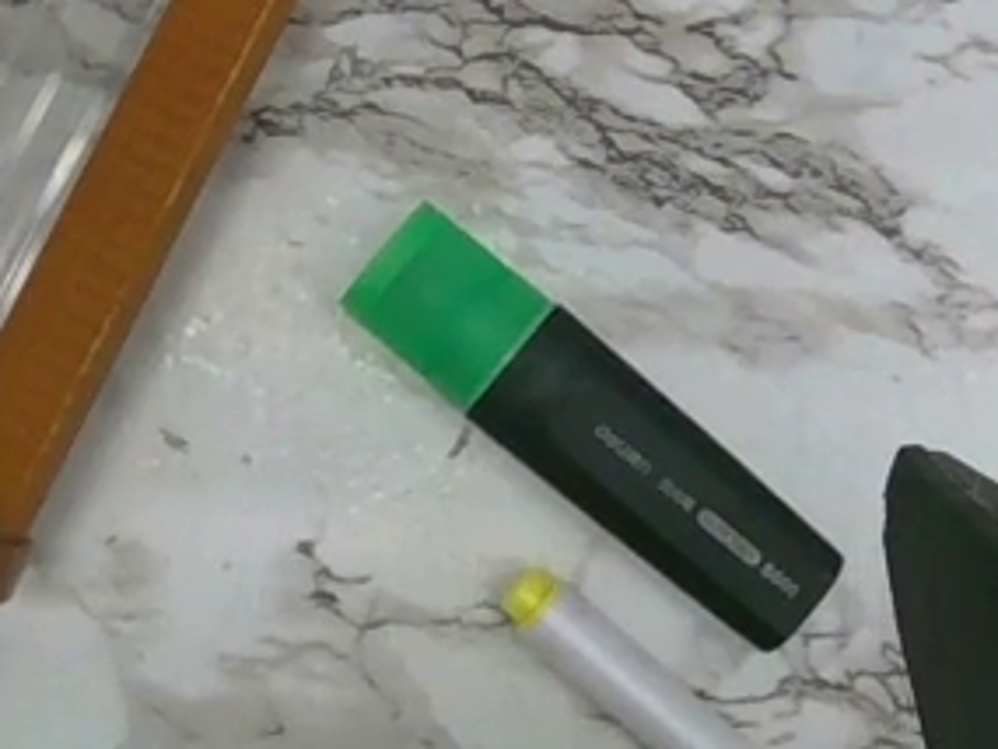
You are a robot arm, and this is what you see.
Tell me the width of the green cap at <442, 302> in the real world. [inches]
1.2
